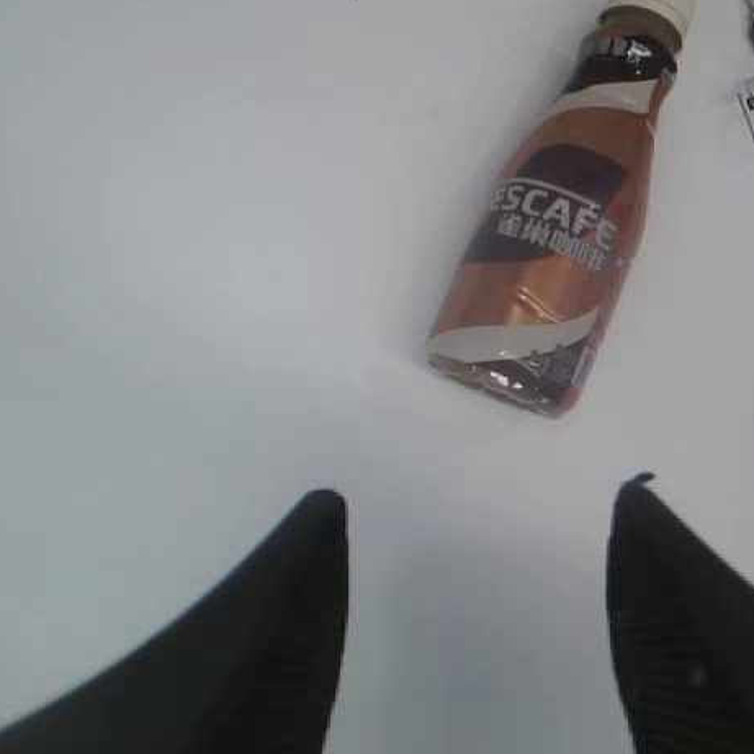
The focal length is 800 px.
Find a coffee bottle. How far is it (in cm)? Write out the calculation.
Position in the image: (561, 264)
Endpoints: (513, 153), (645, 210)
Apparent size = √((645 − 513)² + (210 − 153)²) = 144 px
Physical size ≈ 5.1 cm
Depth = focal length × physical size ÷ apparent size = 800 × 5.1 ÷ 144 = 28.3 cm
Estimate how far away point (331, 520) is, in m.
0.106
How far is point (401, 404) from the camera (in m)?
0.311
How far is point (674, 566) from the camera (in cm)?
9.3
